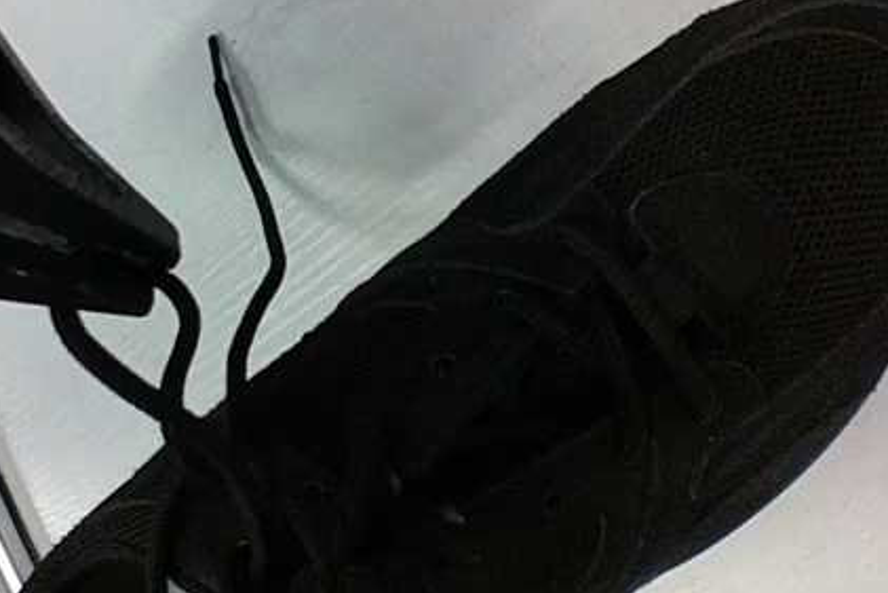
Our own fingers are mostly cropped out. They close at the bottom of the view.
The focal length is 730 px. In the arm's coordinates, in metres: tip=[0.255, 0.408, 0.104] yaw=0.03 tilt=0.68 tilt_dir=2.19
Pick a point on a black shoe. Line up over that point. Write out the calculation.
Black shoe: pixel (572, 389)
Spot straight below the gripper: (383, 563)
Offset right in the image: about 0.026 m
Offset up in the image: about 0.025 m
Image right, in the arm's axes = (cos(yaw), sin(yaw)) = (cos(0.03), sin(0.03)) = (1.000, 0.030)
Image up, in the arm's axes = (-sin(yaw), cos(yaw)) = (-0.030, 1.000)
Move = offset right * image right + offset up * image up = 0.026 * (1.000, 0.030) + 0.025 * (-0.030, 1.000) = (0.025, 0.026) m
Target = tip + move = (0.255, 0.408) + (0.025, 0.026) = (0.280, 0.434) m
Length of the move = sqrt(0.025^2 + 0.026^2) = 0.036 m
Already lined up (within 0.02 m)? 0.036 >= 0.02, so no
